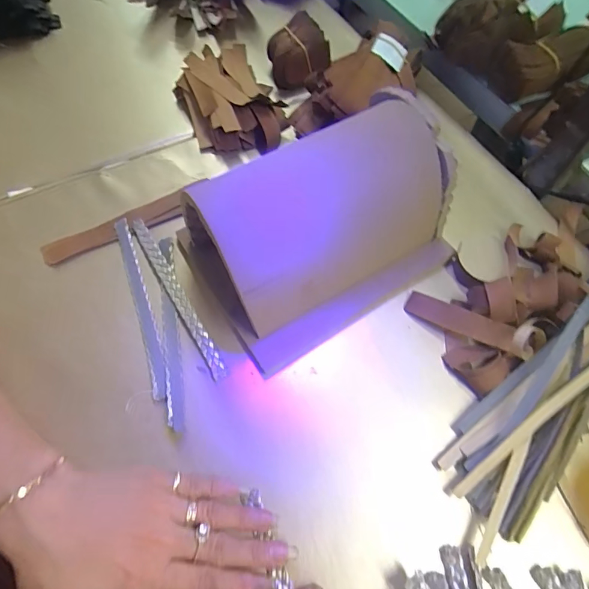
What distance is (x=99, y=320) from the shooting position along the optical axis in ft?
1.192

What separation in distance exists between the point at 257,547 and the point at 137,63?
0.541 m

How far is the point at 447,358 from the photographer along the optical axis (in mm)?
340

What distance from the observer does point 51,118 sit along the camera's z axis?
481 millimetres

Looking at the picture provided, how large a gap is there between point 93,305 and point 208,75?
277mm

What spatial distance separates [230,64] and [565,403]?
0.468 metres

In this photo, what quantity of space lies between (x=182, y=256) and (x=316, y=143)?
161 millimetres

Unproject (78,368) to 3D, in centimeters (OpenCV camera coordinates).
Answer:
(-17.2, 5.9, 33.9)

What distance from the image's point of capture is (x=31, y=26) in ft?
1.710

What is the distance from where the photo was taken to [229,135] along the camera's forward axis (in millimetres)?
425

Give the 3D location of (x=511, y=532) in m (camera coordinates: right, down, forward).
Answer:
(0.147, 0.160, 0.286)

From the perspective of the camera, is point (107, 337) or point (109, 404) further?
point (107, 337)

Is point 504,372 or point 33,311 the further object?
point 33,311

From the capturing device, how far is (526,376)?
1.034ft

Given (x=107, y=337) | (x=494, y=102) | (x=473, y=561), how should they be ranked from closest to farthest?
(x=473, y=561), (x=107, y=337), (x=494, y=102)

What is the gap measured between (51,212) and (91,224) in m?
0.046

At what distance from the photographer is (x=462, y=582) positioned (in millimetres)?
273

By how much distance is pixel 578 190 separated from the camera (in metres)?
0.396

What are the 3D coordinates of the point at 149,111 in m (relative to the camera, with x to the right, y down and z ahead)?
(-0.172, -0.218, 0.484)

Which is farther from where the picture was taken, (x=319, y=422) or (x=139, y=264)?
(x=139, y=264)

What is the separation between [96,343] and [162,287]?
0.069 m

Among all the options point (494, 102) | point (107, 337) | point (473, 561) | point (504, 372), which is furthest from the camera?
point (494, 102)

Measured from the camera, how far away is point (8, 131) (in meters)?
0.473
